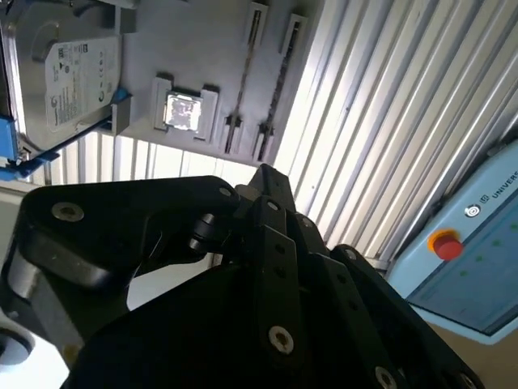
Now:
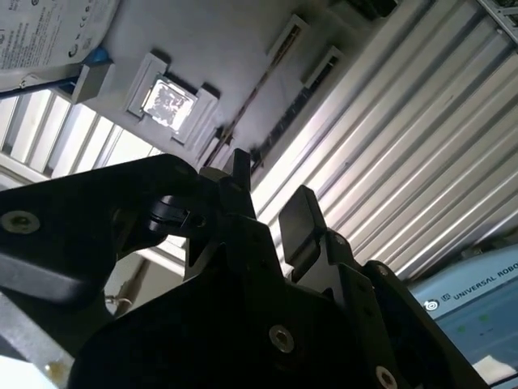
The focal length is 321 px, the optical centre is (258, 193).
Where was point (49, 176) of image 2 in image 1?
hidden
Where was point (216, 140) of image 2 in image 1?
[228, 126]
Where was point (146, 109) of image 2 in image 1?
[167, 122]
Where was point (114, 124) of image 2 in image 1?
[149, 143]
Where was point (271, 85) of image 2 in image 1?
[256, 65]
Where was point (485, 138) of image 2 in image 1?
[468, 37]
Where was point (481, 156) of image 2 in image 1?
[472, 54]
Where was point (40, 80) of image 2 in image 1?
[86, 125]
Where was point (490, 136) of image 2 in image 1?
[472, 33]
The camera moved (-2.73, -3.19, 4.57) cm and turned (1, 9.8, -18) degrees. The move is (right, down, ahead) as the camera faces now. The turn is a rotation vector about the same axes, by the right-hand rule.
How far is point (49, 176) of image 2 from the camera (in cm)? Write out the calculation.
Same point in image 1: hidden, so can't triangulate
Depth ≈ 32.1 cm
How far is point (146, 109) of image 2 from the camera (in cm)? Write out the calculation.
Same point in image 1: (167, 122)
Lens distortion: small
Without the rotation = (167, 122) rotated by (-1, -9.8, 18) degrees = (133, 89)
Shift in y = 89 - 109 = -20 px
Pixels from centre = 89 - 193 = -104 px
Depth = (focal length · move down - pixels from centre · move ahead) / shift = (321 · (-3.19) - (-104) · 4.57) / (-20) = (-1023.99 - (-475.28)) / (-20) = -548.71 / (-20) = 27.4 cm
